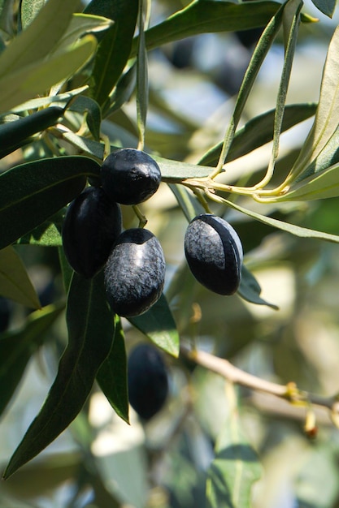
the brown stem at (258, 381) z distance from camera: 42.1 cm
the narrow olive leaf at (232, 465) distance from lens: 42.9 cm
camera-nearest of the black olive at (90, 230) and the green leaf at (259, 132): the black olive
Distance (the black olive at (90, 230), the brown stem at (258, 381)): 16.8 cm
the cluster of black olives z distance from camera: 27.3 cm
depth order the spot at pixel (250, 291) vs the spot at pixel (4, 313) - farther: the spot at pixel (4, 313)
